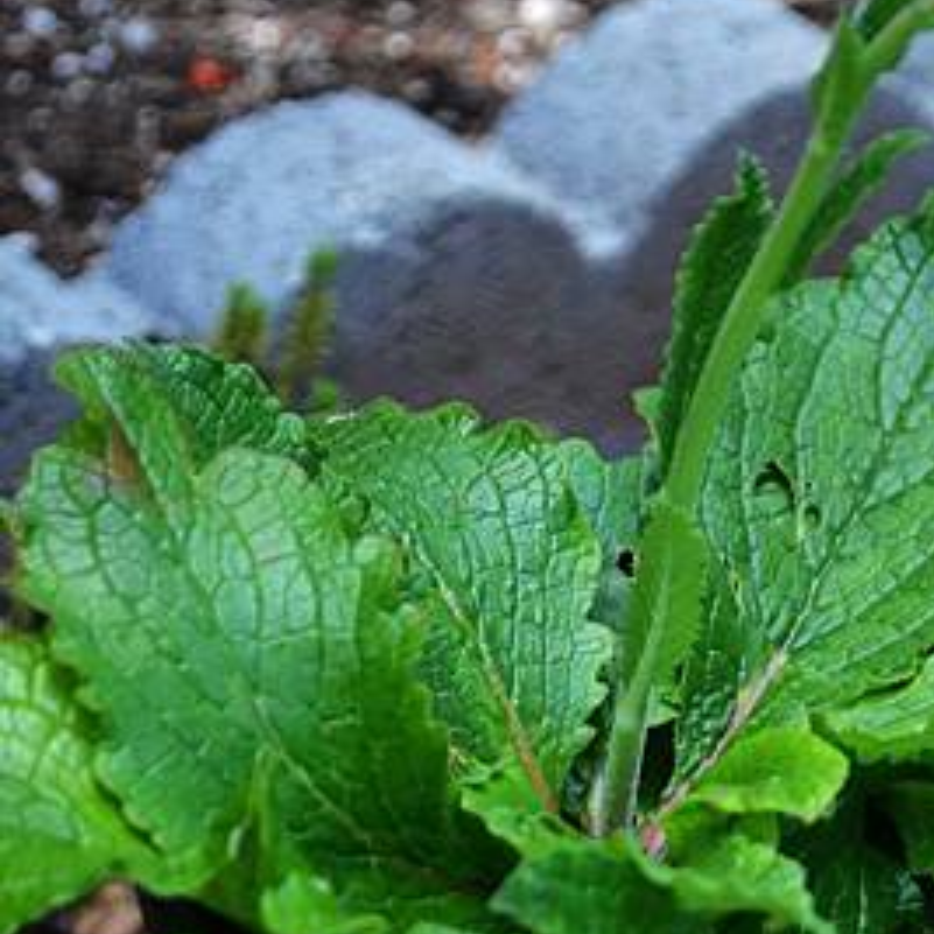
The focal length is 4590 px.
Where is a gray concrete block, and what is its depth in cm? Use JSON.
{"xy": [397, 246], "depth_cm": 138.3}
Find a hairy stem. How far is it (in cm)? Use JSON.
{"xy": [725, 376], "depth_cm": 91.7}
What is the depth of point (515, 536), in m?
1.025
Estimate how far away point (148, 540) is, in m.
0.963
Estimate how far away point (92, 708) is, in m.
0.951
